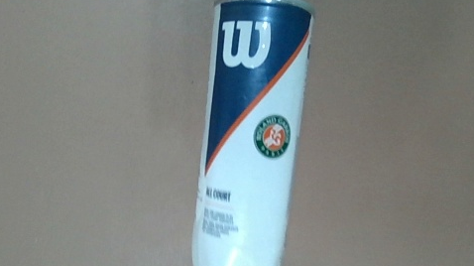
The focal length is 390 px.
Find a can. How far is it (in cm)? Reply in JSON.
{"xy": [262, 29], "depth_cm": 25.5}
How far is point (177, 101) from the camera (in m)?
0.329
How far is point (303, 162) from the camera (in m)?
0.347
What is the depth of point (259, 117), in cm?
26.6
